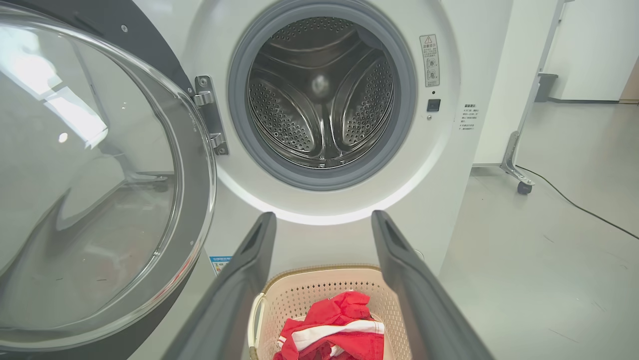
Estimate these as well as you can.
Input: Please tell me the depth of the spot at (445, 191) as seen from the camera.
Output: Roughly 48.1 centimetres.
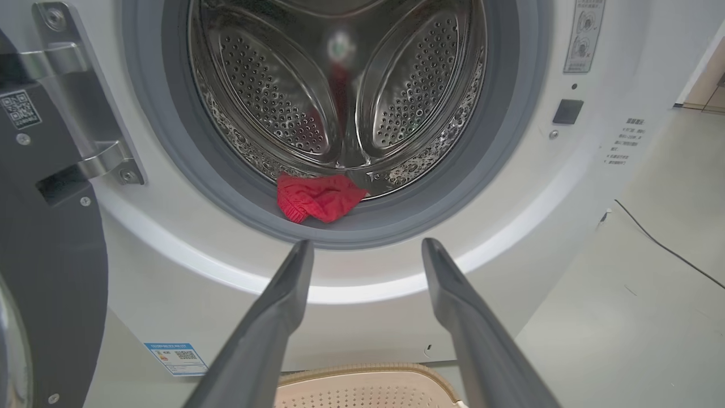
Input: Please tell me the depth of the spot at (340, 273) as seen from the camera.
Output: Roughly 32.8 centimetres.
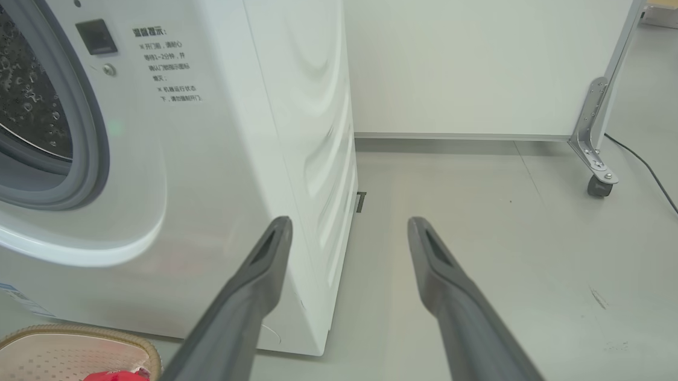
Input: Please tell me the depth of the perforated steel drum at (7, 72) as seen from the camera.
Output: Roughly 43.6 centimetres.
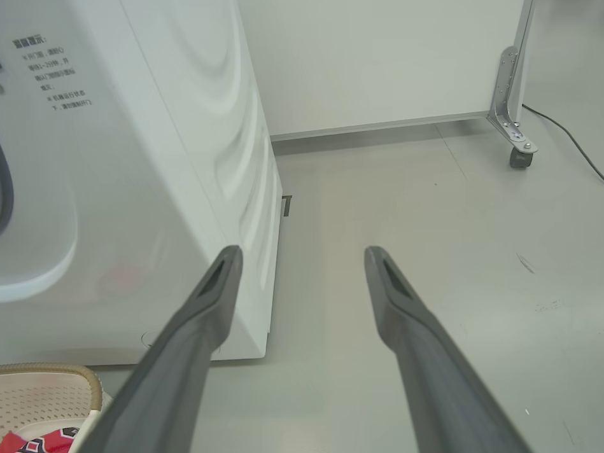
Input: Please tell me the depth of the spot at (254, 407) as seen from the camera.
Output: Roughly 44.2 centimetres.
